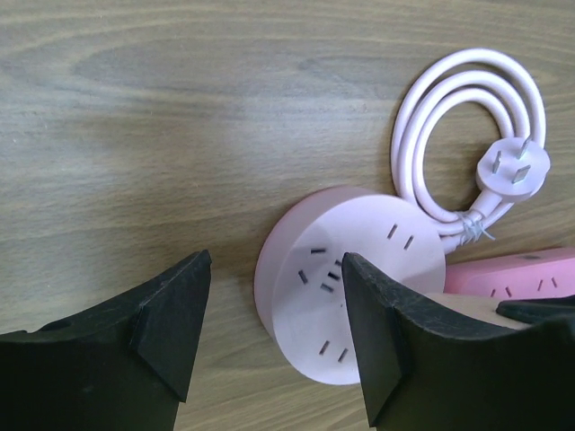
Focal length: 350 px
The pink power strip sits 0.221 m from the camera.
Aligning the TCP with the pink power strip requires a shift to the right.
